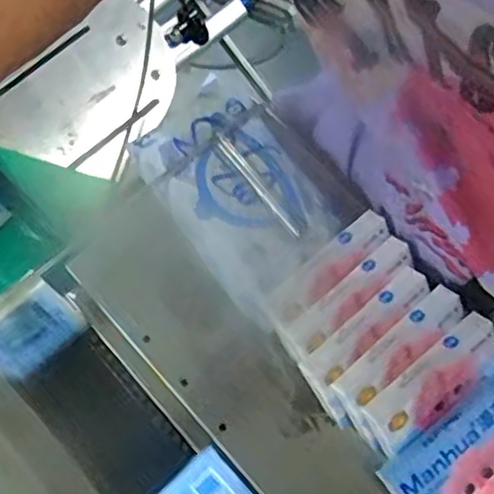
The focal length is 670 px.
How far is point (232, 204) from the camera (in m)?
0.535
